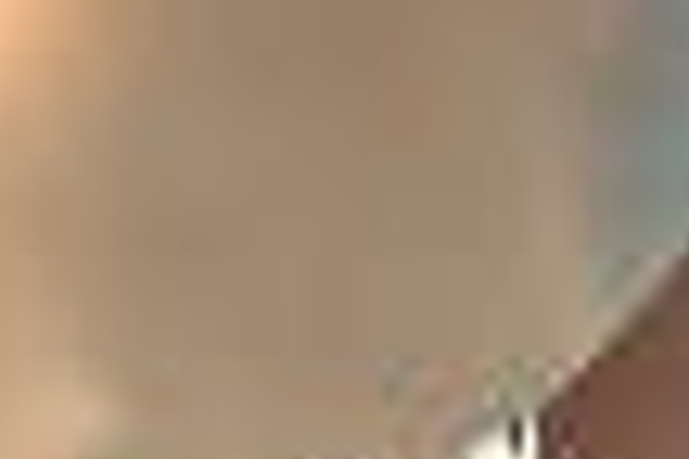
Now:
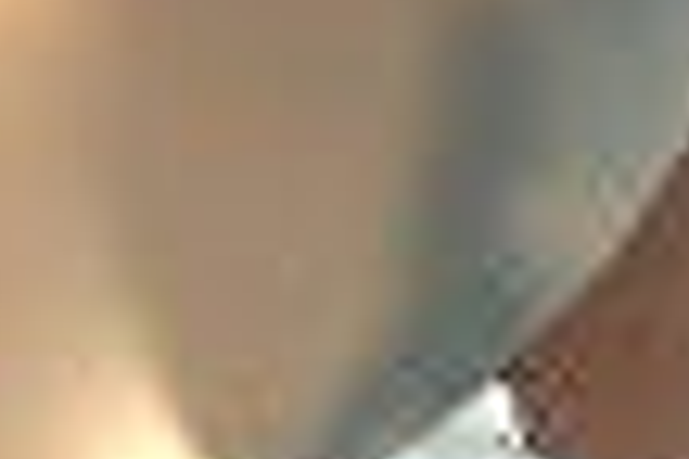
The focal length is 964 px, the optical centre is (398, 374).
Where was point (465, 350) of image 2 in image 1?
[491, 390]
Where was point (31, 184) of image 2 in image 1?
[114, 171]
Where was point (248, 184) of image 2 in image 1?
[311, 201]
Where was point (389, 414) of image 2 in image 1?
[416, 443]
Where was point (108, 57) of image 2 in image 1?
[198, 63]
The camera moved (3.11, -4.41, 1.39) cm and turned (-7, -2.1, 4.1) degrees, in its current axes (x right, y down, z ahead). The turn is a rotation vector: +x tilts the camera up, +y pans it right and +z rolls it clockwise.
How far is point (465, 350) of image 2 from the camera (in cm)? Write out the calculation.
Match in image 1: (491, 390)
Lens distortion: small
With the camera's turn undone = (491, 390) rotated by (7, 2.1, -4.1) degrees = (524, 264)
Disparity in y = 264 − 350 = -86 px
Pixels from centre = 264 − 374 = -110 px
Depth = (focal length × move down − pixels from centre × move ahead) ÷ disparity = (964 × (-4.41) − (-110) × 1.39) ÷ (-86) = (-4251.24 − (-152.9)) ÷ (-86) = -4098.34 ÷ (-86) = 47.7 cm
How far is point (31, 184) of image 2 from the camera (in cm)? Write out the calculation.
Match in image 1: (114, 171)
Lens distortion: too large to triangulate
Depth ≈ 33.6 cm
